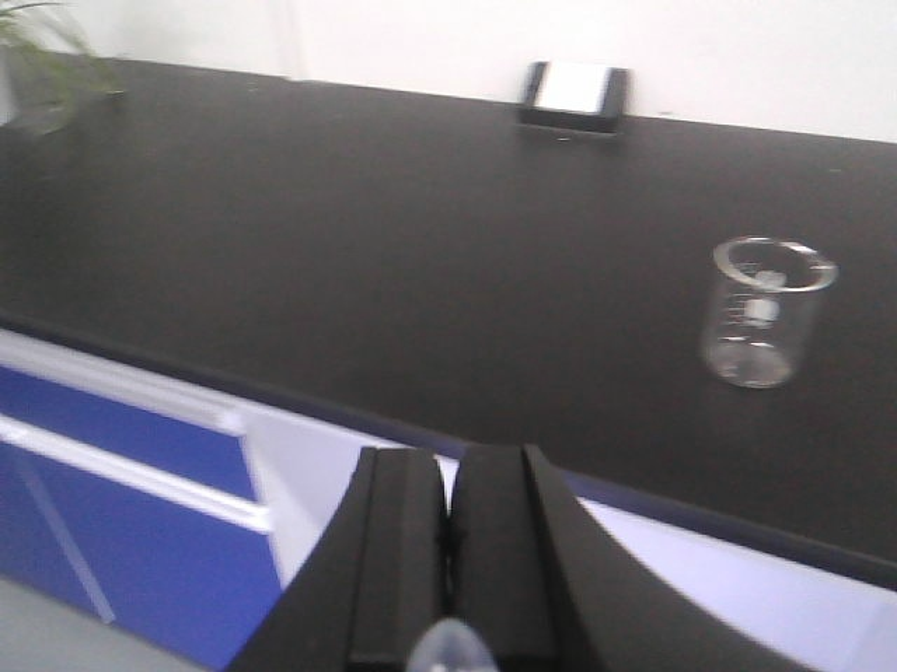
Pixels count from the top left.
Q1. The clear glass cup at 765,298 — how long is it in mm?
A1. close to 114 millimeters

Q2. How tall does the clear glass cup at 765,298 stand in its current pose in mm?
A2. It stands 99 millimeters high.

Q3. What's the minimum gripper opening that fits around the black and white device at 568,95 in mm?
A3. 142 millimeters, roughly.

